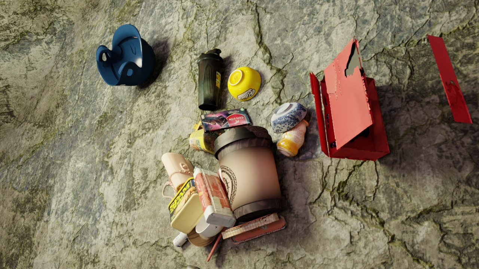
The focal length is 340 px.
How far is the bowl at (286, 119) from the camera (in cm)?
97.0
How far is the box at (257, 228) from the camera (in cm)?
93.7
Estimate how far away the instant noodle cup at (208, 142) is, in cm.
115.6
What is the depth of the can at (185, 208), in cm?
103.6
